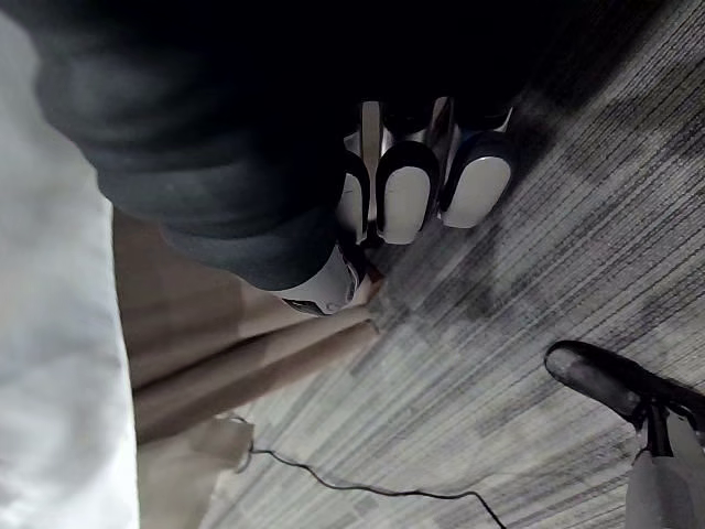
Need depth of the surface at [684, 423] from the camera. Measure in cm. Around 43.1 cm
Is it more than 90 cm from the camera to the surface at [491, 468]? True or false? False
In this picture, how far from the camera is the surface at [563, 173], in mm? Around 472 mm
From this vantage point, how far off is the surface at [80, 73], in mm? Around 50 mm
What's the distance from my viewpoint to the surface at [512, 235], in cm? Around 53.5 cm
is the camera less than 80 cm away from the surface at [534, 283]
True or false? True
